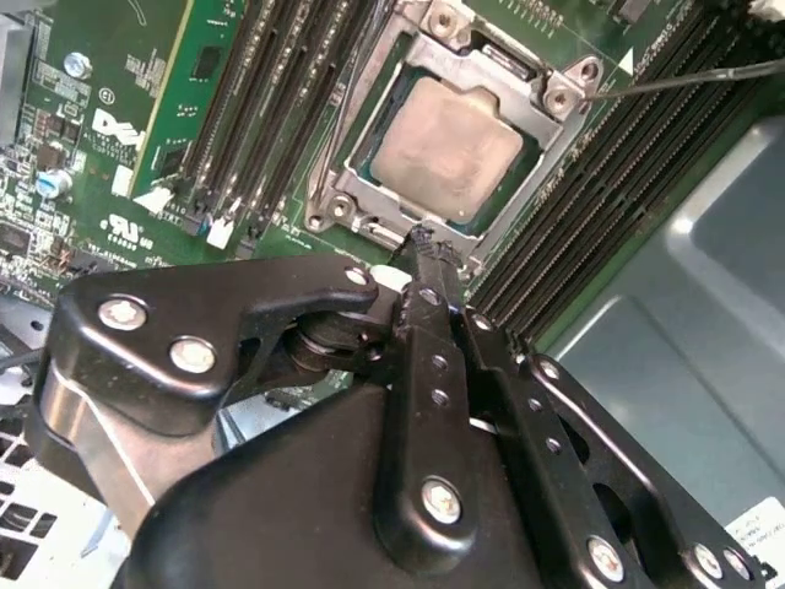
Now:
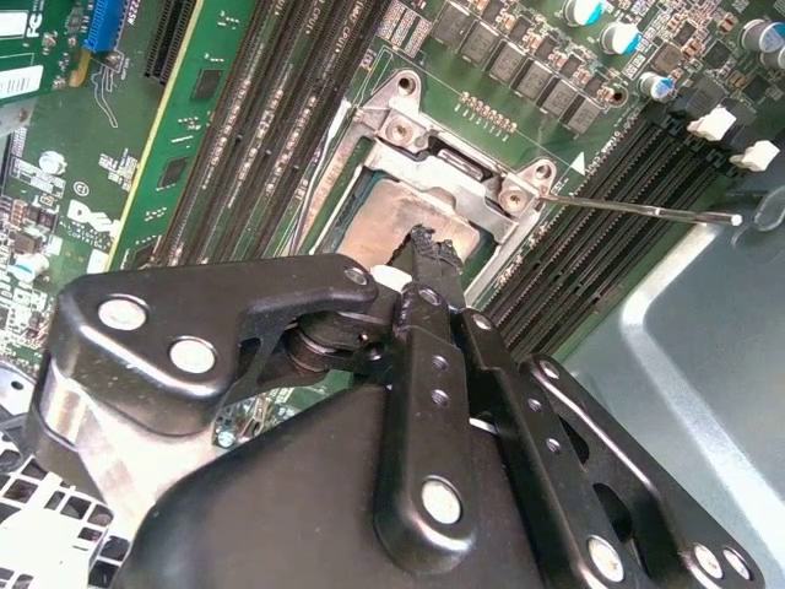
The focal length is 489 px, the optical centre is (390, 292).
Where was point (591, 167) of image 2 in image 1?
[640, 66]
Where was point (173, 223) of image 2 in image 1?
[203, 131]
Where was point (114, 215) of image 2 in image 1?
[140, 125]
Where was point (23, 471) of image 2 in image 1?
hidden
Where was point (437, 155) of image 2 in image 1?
[481, 50]
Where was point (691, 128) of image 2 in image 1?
[753, 9]
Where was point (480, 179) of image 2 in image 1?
[525, 78]
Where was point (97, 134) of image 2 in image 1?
[124, 32]
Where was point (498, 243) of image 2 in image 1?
[542, 150]
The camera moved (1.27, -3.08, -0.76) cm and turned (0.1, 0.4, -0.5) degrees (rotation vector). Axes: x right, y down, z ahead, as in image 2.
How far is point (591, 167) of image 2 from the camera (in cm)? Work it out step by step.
In image 1: (640, 66)
Lens distortion: small
Corrected for the turn = (640, 66) rotated by (-0.1, -0.4, 0.5) degrees = (637, 70)
Disparity in y = 70 - 167 = -97 px
Pixels from centre = 70 - 292 = -222 px
Depth = (focal length * move down - pixels from centre * move ahead) / disparity = (489 * (-3.08) - (-222) * (-0.76)) / (-97) = (-1506.12 - 168.72) / (-97) = -1674.84 / (-97) = 17.3 cm
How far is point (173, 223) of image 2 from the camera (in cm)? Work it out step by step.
In image 1: (203, 131)
Lens distortion: small
Corrected for the turn = (203, 131) rotated by (-0.1, -0.4, 0.5) degrees = (201, 130)
Disparity in y = 130 - 223 = -93 px
Pixels from centre = 130 - 292 = -162 px
Depth = (focal length * move down - pixels from centre * move ahead) / disparity = (489 * (-3.08) - (-162) * (-0.76)) / (-93) = (-1506.12 - 123.12) / (-93) = -1629.24 / (-93) = 17.5 cm
